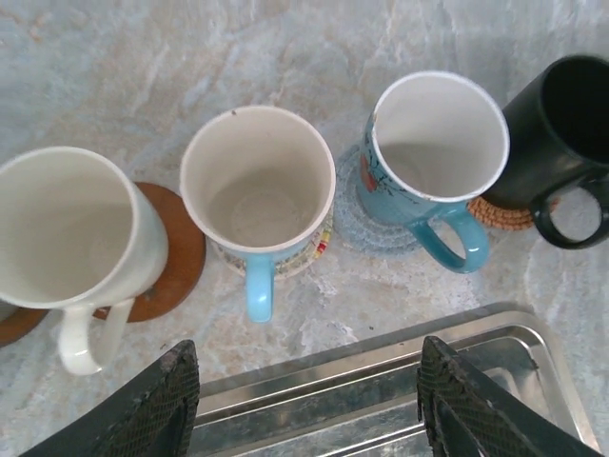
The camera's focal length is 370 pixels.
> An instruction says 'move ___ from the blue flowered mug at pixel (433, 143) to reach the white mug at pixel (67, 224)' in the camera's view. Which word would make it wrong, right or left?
right
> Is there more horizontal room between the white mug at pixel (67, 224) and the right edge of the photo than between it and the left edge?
yes
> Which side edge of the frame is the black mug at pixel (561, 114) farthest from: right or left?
left
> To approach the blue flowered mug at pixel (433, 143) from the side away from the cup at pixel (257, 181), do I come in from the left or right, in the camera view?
right
